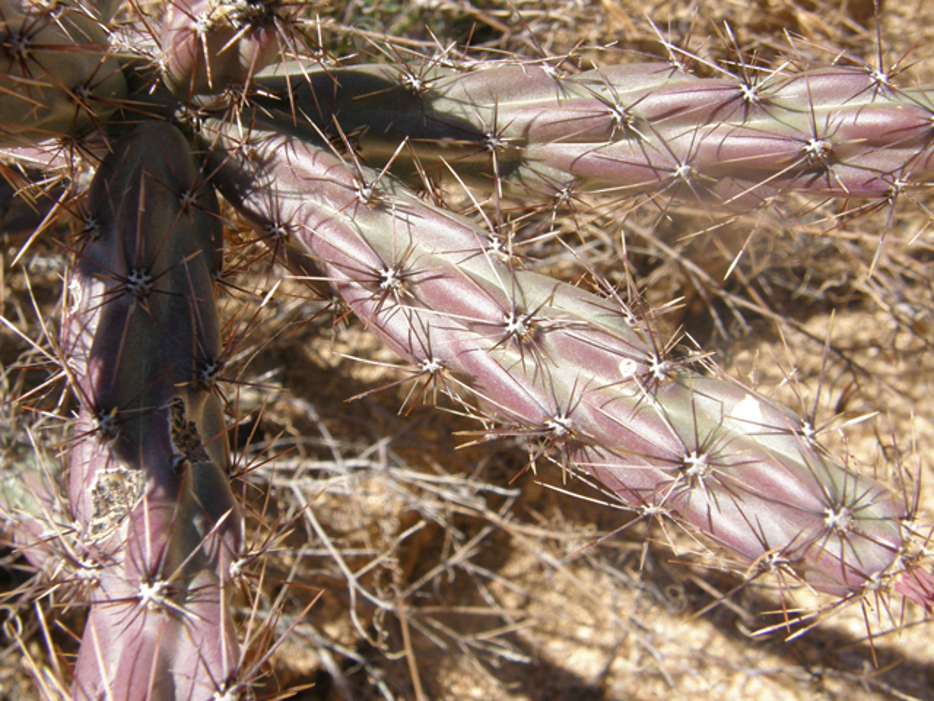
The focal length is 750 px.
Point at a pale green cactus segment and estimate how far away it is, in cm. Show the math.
Pixel: (566, 368)
Opposite edges: (210, 135), (899, 573)
Span in the image = √((899 − 210)² + (573 − 135)²) = 816 px
Physical span ≈ 15.0 cm
Depth = focal length × physical span / span in the image = 750 × 15.0 / 816 = 13.8 cm
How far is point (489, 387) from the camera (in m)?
0.141
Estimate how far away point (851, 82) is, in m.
0.150
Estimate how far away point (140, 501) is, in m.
0.134
